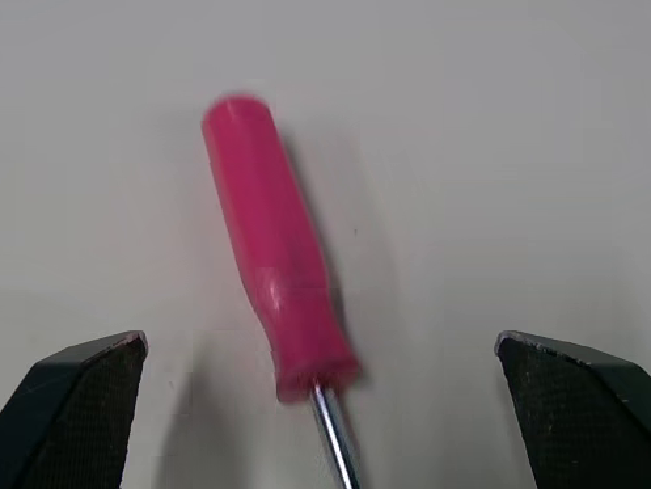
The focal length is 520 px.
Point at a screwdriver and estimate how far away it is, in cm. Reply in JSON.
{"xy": [278, 251], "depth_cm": 12.1}
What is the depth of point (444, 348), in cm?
12.1
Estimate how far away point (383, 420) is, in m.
0.113
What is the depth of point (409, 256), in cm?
13.5
